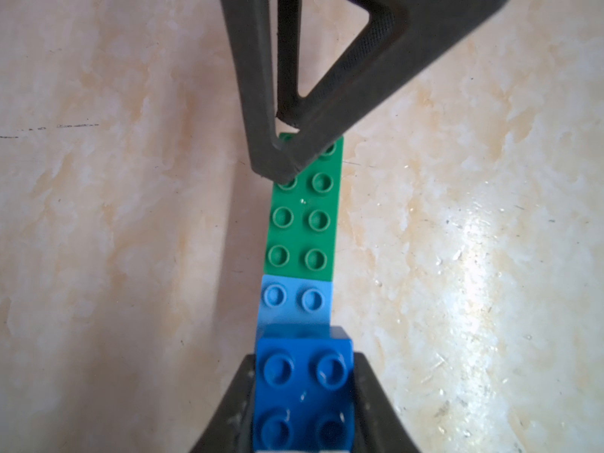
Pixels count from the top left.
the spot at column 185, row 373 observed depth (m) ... 0.186
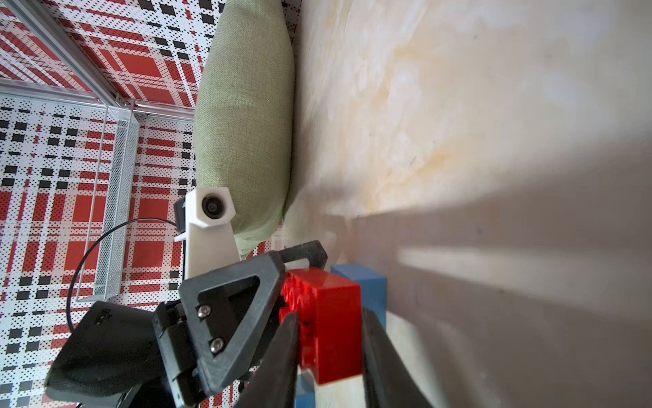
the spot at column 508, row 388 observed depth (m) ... 0.063
